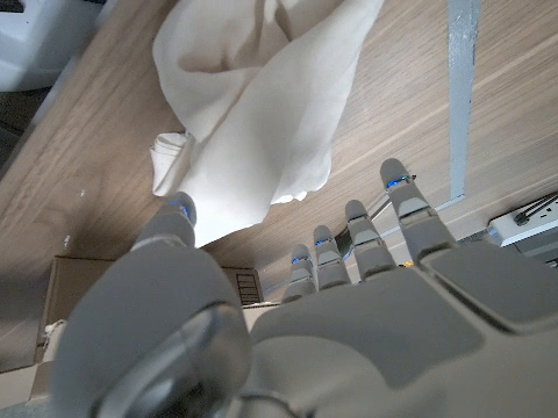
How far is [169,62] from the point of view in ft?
0.404

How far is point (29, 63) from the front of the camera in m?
0.596

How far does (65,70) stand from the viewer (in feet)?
0.475

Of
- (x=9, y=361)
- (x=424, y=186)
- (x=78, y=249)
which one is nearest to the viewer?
(x=78, y=249)

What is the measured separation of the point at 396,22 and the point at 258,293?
0.368 meters

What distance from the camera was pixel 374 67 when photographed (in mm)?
194

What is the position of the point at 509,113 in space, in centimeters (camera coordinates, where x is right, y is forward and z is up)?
(23.5, 28.4, 8.9)

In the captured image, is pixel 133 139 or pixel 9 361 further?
pixel 9 361

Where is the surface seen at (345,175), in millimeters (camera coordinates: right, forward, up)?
(74, 294, 33)

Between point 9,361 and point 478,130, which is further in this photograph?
point 9,361

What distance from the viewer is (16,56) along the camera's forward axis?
22.73 inches

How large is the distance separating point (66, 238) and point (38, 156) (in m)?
0.109

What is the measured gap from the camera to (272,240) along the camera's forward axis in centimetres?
37.7

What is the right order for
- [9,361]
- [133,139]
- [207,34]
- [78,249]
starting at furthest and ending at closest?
[9,361]
[78,249]
[133,139]
[207,34]

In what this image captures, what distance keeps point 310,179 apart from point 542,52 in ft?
0.687

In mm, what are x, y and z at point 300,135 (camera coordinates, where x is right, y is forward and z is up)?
(13, 170, 43)

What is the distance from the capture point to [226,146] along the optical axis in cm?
15.0

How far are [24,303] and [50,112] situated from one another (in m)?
0.329

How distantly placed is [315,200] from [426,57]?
0.533 ft

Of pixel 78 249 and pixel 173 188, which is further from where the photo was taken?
pixel 78 249

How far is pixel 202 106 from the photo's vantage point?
0.140 metres

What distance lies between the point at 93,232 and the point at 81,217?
27mm

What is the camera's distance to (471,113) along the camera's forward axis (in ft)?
0.874
